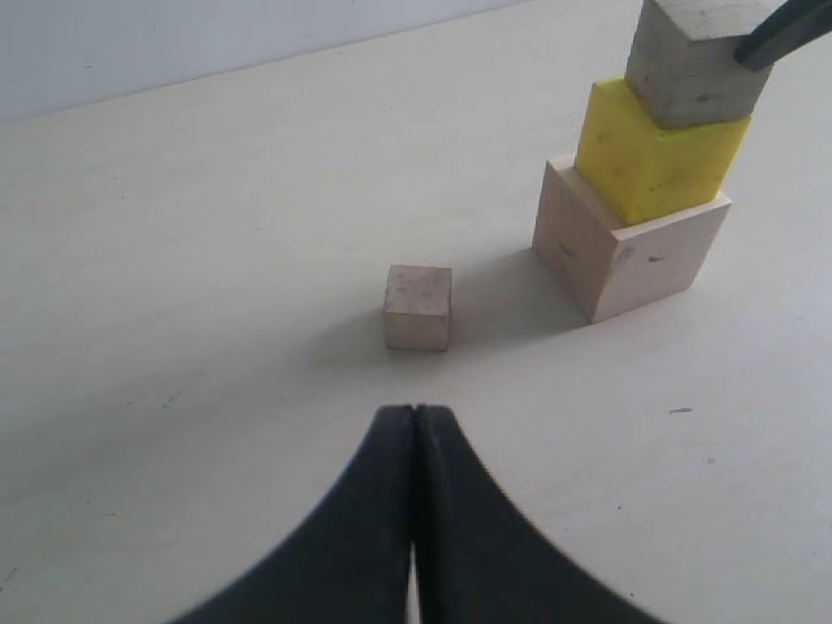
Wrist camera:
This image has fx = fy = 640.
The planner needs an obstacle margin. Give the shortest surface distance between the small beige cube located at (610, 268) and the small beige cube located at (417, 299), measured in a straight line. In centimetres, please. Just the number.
7.8
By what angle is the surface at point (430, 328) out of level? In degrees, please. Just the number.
90
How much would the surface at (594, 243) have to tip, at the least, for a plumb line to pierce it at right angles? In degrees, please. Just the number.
90
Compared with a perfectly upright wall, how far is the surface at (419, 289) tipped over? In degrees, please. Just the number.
89
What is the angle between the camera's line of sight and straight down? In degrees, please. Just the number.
38
